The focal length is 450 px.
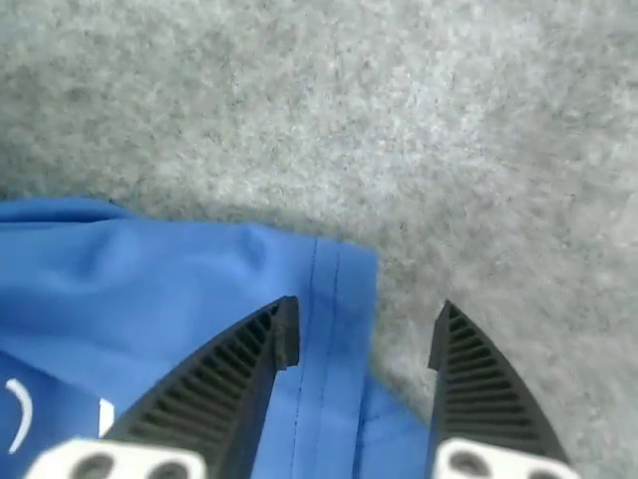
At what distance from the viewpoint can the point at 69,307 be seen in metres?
0.127

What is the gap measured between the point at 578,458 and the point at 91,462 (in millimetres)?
151

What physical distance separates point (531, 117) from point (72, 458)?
0.138 m

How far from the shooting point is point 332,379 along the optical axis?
13.4 cm

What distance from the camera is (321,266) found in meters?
0.129

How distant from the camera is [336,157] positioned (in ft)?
0.436

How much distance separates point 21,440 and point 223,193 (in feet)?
0.317

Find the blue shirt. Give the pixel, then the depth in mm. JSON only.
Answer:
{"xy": [151, 289], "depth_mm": 129}

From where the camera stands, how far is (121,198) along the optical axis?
0.132m

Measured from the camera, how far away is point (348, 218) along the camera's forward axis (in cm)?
13.6

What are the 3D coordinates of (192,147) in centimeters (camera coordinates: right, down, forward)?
(-3.9, -2.7, 13.1)

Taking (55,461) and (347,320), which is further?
(347,320)

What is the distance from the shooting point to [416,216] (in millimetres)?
137

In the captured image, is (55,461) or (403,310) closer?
(55,461)

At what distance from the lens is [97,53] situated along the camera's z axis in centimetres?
12.6

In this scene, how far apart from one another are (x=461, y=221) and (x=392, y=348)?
45 millimetres

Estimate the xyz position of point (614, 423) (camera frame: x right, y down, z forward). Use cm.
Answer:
(9.6, 6.1, 15.0)
